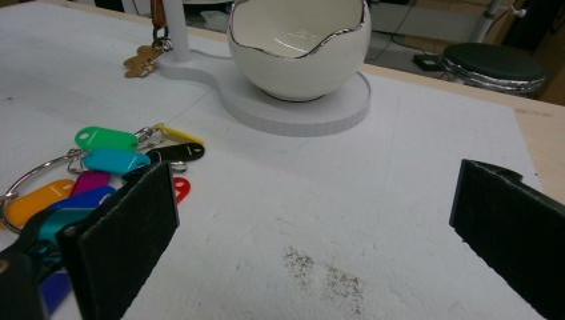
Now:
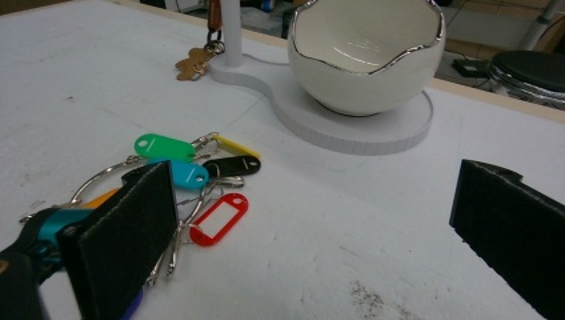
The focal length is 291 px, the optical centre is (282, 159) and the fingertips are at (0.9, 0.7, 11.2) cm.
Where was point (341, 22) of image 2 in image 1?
[280, 13]
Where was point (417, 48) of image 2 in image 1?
[342, 32]
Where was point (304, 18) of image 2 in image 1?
[241, 9]
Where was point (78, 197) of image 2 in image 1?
[14, 190]
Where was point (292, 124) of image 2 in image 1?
[236, 112]
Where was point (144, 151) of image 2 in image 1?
[85, 143]
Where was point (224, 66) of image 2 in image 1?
[173, 62]
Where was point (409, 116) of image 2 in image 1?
[347, 99]
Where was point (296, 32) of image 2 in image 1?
[233, 23]
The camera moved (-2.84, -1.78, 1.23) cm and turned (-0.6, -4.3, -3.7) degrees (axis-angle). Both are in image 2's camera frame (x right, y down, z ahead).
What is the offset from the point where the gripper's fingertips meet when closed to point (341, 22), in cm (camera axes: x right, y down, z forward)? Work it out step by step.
In image 1: (280, 13)
Lens distortion: small
Without the rotation = (280, 13) rotated by (0.6, 4.3, 3.7) degrees = (312, 10)
Disparity in x = 312 − 341 = -29 px
Pixels from centre = 312 − 282 = 30 px
Depth = (focal length × move right − pixels from centre × move ahead) ÷ disparity = (291 × (-2.84) − 30 × 1.23) ÷ (-29) = (-826.44 − 36.9) ÷ (-29) = -863.34 ÷ (-29) = 29.8 cm
Right of the camera ≈ 6.1 cm
Down from the camera ≈ -14.2 cm
Offset = (right, down, depth) − fingertips = (6.1, -14.2, 29.8) − (0.9, 0.7, 11.2) = (5.2, -14.9, 18.6) cm
Would the fingertips close on that exact spot? no
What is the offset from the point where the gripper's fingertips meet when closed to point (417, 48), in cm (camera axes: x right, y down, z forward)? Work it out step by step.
In image 1: (342, 32)
Lens distortion: small
Without the rotation = (342, 32) rotated by (0.6, 4.3, 3.7) degrees = (374, 31)
Disparity in x = 374 − 417 = -43 px
Pixels from centre = 374 − 282 = 92 px
Depth = (focal length × move right − pixels from centre × move ahead) ÷ disparity = (291 × (-2.84) − 92 × 1.23) ÷ (-43) = (-826.44 − 113.16) ÷ (-43) = -939.6 ÷ (-43) = 21.9 cm
Right of the camera = (x − centre x) × depth ÷ focal length = (417 − 282) × 21.9 ÷ 291 = 10.2 cm
Down from the camera = (y − centre y) × depth ÷ focal length = (48 − 159) × 21.9 ÷ 291 = -8.4 cm
Offset = (right, down, depth) − fingertips = (10.2, -8.4, 21.9) − (0.9, 0.7, 11.2) = (9.3, -9.1, 10.7) cm
Would the fingertips close on that exact spot? no
